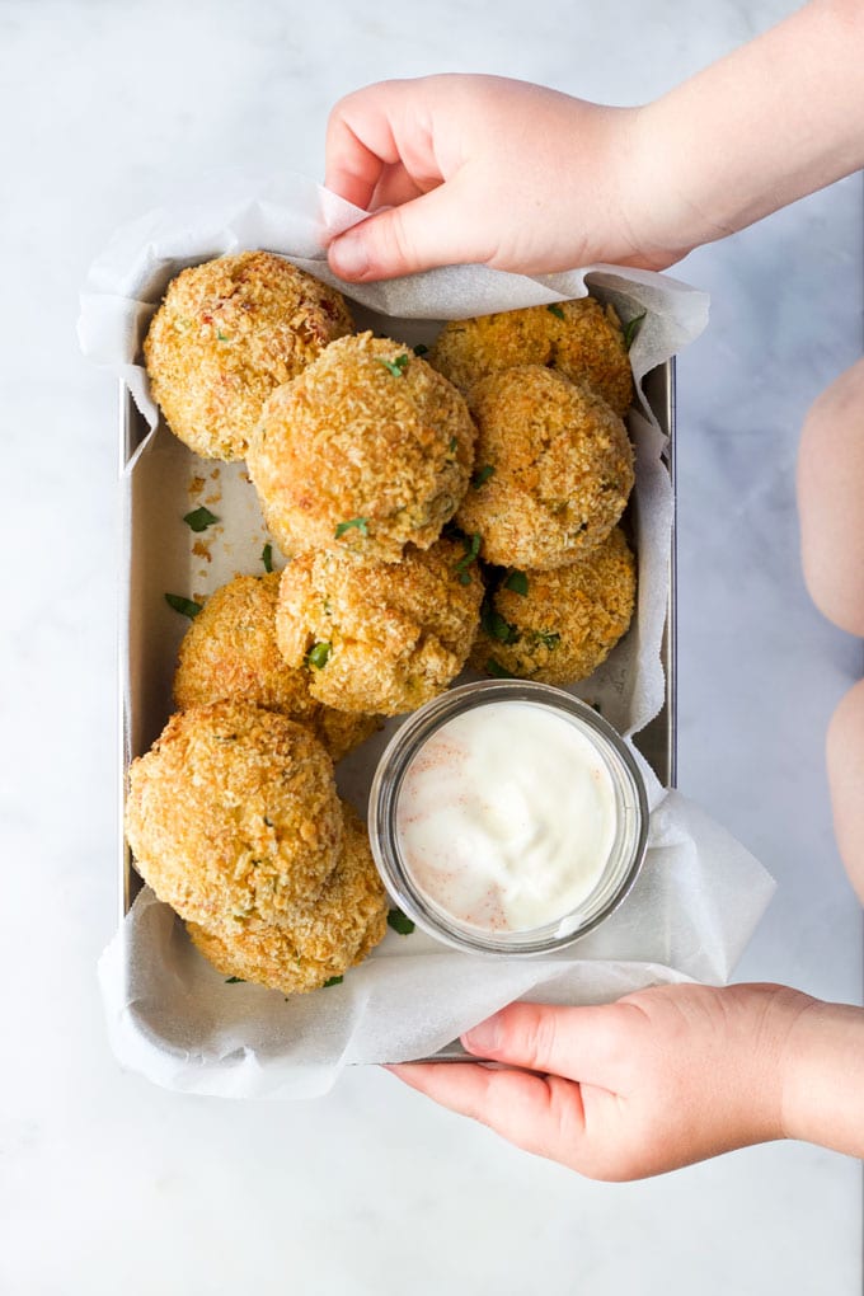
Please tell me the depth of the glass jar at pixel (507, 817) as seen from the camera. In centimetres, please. Approximately 52.2 centimetres.
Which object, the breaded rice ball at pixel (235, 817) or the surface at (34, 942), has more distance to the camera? The surface at (34, 942).
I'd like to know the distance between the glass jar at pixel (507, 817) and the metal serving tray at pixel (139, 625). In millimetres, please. 125 millimetres
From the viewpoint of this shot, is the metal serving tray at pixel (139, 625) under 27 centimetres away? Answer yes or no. No.
